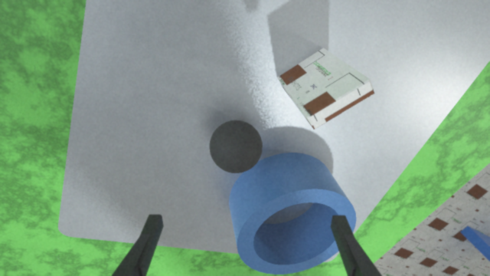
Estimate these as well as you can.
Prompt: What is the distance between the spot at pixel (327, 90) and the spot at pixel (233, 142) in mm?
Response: 70

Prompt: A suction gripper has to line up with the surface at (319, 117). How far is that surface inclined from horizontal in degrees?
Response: 0

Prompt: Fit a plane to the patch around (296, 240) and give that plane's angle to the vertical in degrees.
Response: 0

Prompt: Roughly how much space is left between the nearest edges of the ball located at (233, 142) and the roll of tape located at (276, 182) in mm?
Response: 19

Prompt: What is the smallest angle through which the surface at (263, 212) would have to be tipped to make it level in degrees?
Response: 0

